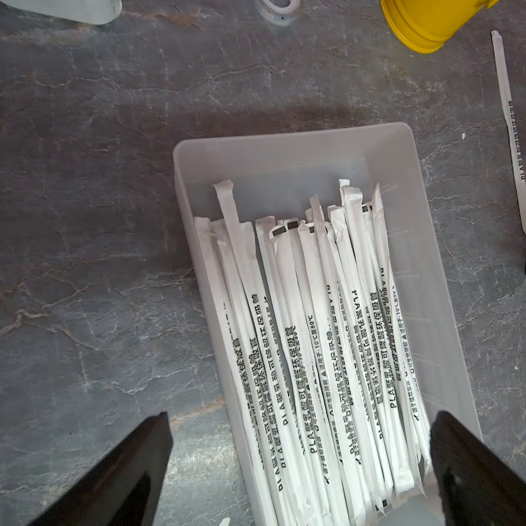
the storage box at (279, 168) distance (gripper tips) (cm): 19.0
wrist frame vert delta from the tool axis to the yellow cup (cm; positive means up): +15.2
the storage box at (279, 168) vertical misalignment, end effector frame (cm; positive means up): +4.2
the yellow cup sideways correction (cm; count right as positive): +12.4
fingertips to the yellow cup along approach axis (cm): 29.0
